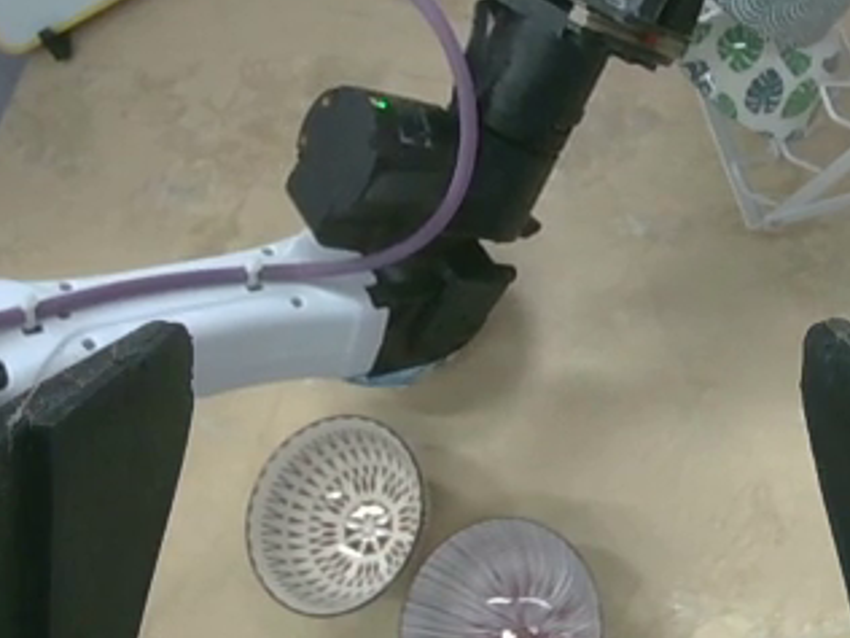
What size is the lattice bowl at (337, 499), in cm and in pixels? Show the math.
Physical size ≈ 11.1 cm
Opposite edges: (336, 418), (336, 615)
Apparent size = 615 - 418 = 197 px
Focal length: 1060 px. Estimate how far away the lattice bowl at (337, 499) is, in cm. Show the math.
Distance from the camera = focal length × physical size / apparent size = 1060 × 11.1 / 197 = 59.7 cm
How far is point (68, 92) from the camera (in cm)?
94.1
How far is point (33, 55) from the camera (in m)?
0.980
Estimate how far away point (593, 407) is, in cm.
64.2
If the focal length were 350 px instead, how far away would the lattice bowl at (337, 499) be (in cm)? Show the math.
Distance from the camera = focal length × physical size / apparent size = 350 × 11.1 / 197 = 19.7 cm
